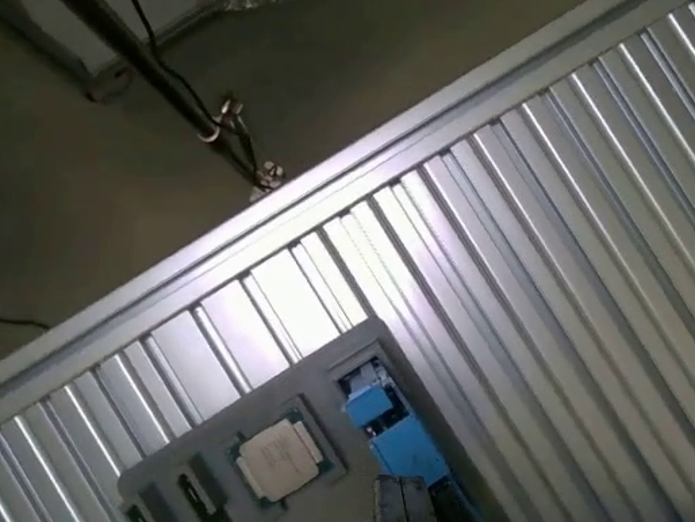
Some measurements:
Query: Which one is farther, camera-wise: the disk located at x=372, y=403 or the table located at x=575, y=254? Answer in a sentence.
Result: The table sits farther back.
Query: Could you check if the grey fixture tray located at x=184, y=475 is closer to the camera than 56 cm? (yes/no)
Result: Yes
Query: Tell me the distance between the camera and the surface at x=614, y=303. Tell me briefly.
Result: Approximately 35.1 cm.
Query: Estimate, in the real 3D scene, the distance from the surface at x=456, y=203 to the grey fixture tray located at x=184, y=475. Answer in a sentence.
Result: That's roughly 24.6 cm.
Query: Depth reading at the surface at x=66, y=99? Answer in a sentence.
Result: The camera is 124.8 cm from the surface at x=66, y=99.
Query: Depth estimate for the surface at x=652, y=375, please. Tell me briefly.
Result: Roughly 34.5 cm from the viewpoint.
